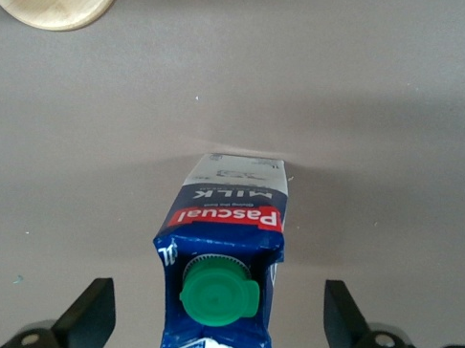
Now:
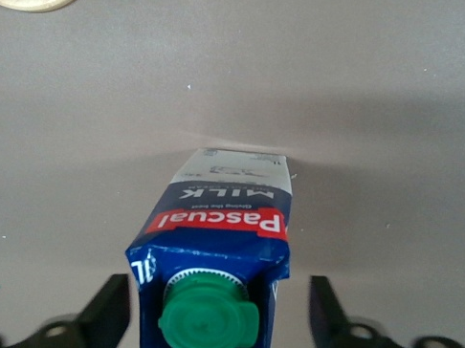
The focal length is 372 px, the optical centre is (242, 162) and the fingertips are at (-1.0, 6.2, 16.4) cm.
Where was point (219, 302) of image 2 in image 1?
[227, 280]
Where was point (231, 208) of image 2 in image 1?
[236, 206]
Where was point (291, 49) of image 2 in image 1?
[289, 64]
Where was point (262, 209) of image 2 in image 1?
[262, 207]
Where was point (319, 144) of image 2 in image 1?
[313, 150]
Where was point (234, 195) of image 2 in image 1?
[239, 195]
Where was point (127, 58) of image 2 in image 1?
[142, 72]
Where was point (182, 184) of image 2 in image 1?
[194, 185]
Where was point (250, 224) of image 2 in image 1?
[252, 219]
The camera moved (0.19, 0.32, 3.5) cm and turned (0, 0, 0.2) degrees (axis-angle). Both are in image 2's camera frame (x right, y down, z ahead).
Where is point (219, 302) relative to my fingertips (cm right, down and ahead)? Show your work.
In image 1: (227, 280)
Lens distortion: small
With the camera's turn undone = (227, 280) rotated by (0, 0, -0.2) degrees = (227, 280)
Shift in y = 280 - 302 = -22 px
Pixels from centre = 280 - 162 = 118 px
Depth = (focal length · move down - pixels from centre · move ahead) / shift = (372 · 0.32 - 118 · 3.5) / (-22) = (119.04 - 413) / (-22) = -293.96 / (-22) = 13.4 cm
Right of the camera = (x - centre x) · depth / focal length = (219 - 242) · 13.4 / 372 = -0.8 cm
Down from the camera = (y - centre y) · depth / focal length = (302 - 162) · 13.4 / 372 = 5.0 cm
From the fingertips = (right, down, depth) - fingertips = (-0.8, 5.0, 13.4) - (-1.0, 6.2, 16.4) = (0.2, -1.2, -3.0) cm
Would the fingertips close on that exact spot? maybe
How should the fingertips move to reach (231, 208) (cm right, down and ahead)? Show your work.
In image 1: (236, 206)
Lens distortion: small
With the camera's turn undone = (236, 206) rotated by (0, 0, -0.2) degrees = (236, 206)
Shift in x = 236 - 231 = 5 px, too small to triangulate
Depth ≈ 16.4 cm
Right of the camera = (x - centre x) · depth / focal length = (231 - 242) · 16.4 / 372 = -0.5 cm
Down from the camera = (y - centre y) · depth / focal length = (208 - 162) · 16.4 / 372 = 2.0 cm
From the fingertips = (right, down, depth) - fingertips = (-0.5, 2.0, 16.4) - (-1.0, 6.2, 16.4) = (0.5, -4.2, 0.0) cm
Would the fingertips close on that exact spot? no
